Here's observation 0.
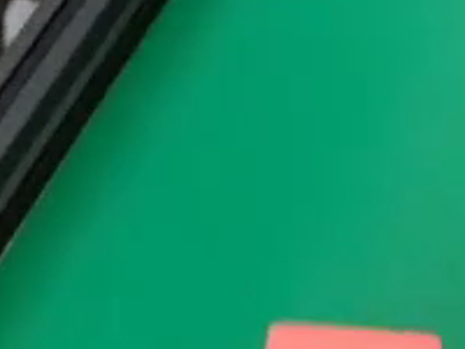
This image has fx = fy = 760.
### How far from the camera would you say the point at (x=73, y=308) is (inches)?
Around 6.7in

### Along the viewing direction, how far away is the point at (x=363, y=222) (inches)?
Around 6.5in

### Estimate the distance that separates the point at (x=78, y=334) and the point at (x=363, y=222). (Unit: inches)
Around 2.7in

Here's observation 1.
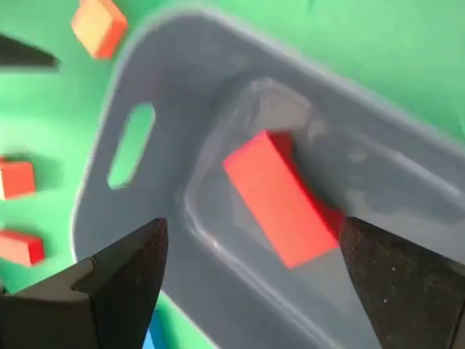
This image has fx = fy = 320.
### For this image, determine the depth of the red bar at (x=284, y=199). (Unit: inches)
Around 5.7in

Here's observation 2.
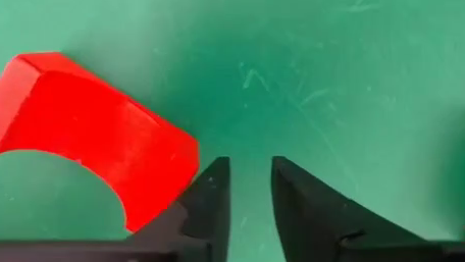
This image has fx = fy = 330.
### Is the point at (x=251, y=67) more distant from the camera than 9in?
No

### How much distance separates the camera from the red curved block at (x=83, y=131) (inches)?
Around 4.1in

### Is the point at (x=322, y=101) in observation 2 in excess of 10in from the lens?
No

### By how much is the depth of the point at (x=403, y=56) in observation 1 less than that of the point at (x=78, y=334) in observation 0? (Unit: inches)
1.0in

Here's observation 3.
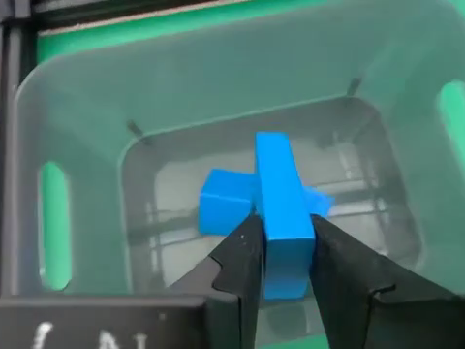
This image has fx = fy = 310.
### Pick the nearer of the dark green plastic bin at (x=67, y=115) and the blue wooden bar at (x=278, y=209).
The blue wooden bar

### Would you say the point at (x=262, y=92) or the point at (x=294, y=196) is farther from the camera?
The point at (x=262, y=92)

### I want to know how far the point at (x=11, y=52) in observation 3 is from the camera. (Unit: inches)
Around 8.8in

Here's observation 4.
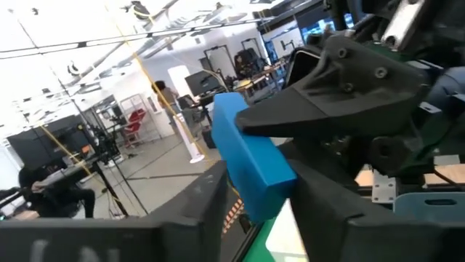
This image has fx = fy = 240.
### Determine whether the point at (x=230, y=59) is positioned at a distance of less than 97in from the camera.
No

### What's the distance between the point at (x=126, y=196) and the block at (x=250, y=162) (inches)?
Around 157.1in

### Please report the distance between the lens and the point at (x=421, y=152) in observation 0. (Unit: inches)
Around 6.8in

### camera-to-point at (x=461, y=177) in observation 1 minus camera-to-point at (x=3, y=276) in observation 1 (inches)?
Around -9.7in

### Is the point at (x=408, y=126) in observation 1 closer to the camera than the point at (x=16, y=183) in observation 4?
Yes

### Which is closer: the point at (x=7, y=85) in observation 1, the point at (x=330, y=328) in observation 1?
The point at (x=330, y=328) in observation 1

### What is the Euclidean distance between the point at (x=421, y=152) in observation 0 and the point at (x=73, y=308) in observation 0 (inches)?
Around 3.4in

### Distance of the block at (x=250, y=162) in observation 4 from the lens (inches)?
Around 3.7in

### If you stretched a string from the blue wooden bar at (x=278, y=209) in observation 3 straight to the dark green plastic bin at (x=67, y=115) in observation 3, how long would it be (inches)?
Around 5.1in

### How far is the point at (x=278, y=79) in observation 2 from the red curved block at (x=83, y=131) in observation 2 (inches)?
Around 2.7in

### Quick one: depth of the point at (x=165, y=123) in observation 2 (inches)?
Around 4.5in

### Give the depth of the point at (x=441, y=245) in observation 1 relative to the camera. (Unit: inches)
Around 5.8in

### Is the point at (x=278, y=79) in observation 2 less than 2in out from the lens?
No

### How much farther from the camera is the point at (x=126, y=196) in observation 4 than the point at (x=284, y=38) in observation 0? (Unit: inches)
133.6in

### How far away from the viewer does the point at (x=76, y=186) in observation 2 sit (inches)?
Around 4.6in

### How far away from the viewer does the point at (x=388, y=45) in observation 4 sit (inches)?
Around 4.7in

